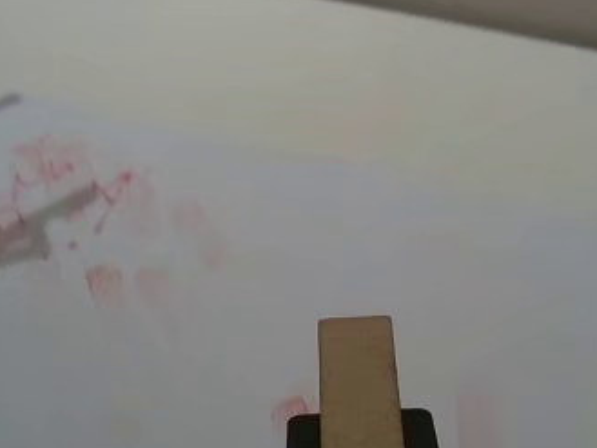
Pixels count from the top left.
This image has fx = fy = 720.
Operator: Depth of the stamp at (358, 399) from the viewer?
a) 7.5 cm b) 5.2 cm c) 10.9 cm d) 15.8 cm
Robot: d)
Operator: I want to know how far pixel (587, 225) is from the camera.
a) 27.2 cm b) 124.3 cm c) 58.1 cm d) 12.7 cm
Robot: a)
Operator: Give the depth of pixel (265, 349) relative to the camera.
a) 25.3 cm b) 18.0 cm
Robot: a)
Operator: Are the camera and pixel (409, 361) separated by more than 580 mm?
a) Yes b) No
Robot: b)
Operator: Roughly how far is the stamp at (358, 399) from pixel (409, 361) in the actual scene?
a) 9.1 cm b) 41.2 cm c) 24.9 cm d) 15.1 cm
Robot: a)
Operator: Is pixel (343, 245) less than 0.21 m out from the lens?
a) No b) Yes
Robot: a)
